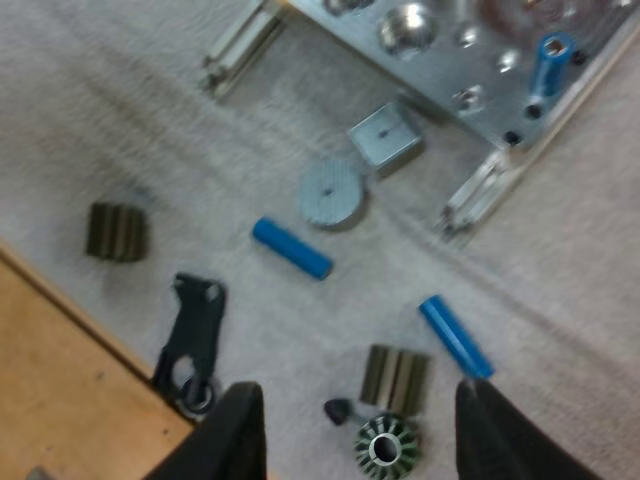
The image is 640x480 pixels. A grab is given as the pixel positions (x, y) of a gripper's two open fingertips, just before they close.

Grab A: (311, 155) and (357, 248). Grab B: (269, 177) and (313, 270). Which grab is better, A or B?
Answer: A

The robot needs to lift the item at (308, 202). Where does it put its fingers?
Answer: [[280, 185], [392, 215]]

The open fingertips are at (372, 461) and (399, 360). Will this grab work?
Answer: No

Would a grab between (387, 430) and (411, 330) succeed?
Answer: Yes

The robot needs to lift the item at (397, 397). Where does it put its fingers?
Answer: [[352, 366], [438, 390]]

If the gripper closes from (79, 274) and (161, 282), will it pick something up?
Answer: No

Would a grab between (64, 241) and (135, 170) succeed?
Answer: No

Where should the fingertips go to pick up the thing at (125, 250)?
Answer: [[87, 270], [161, 201]]

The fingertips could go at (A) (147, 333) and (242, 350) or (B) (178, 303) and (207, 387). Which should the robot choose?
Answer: A

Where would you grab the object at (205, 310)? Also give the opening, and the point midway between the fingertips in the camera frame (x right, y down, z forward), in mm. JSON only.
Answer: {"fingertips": [[157, 338], [229, 350]], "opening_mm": 59, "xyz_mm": [-102, 72, 464]}

